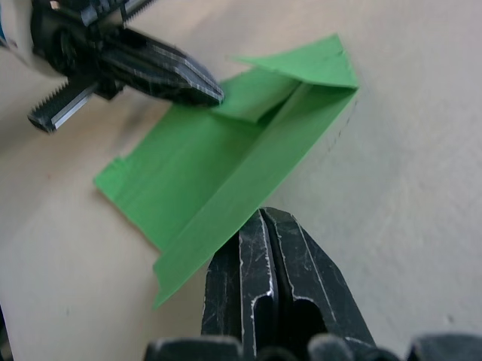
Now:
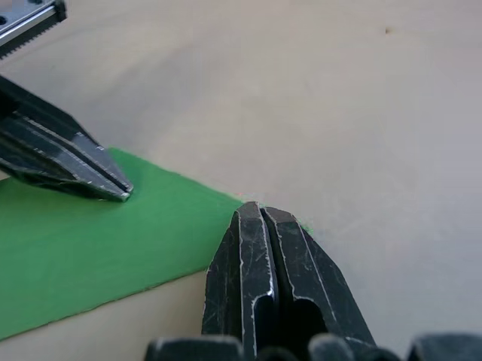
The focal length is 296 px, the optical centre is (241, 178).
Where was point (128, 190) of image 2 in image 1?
[220, 99]
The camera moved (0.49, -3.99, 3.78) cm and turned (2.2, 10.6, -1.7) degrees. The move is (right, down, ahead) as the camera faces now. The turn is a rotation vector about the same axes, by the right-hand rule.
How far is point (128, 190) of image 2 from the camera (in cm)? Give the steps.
Match in image 1: (220, 99)
Lens distortion: small
Corrected for the turn = (220, 99) rotated by (-2.2, -10.6, 1.7) degrees = (166, 107)
Shift in y = 107 - 190 = -83 px
Pixels from centre = 107 - 178 = -71 px
Depth = (focal length × move down - pixels from centre × move ahead) / shift = (296 × (-3.99) - (-71) × 3.78) / (-83) = (-1181.04 - (-268.38)) / (-83) = -912.66 / (-83) = 11.0 cm
